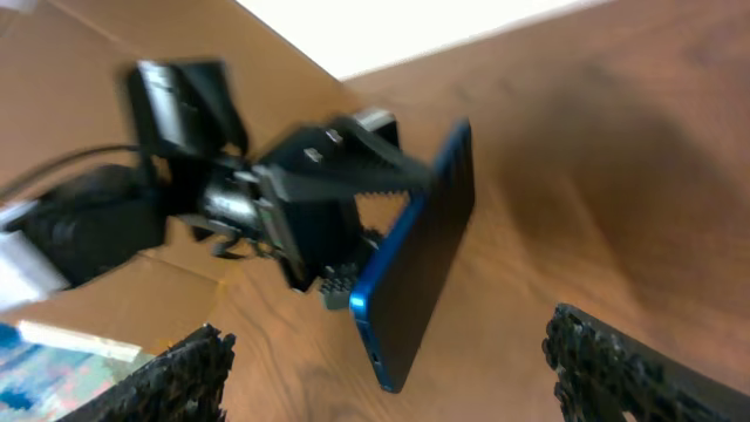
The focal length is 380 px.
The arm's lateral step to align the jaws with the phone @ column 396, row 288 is 0.4 in to the right.
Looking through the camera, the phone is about 6.8 in away.
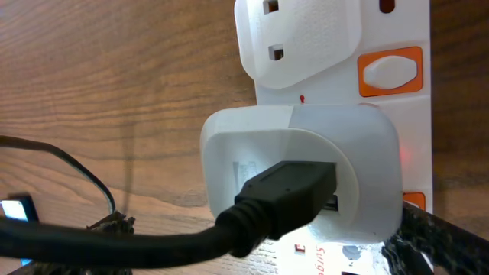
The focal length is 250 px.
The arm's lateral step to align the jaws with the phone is 11.1 in to the left.
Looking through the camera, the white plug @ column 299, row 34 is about 3.7 in away.
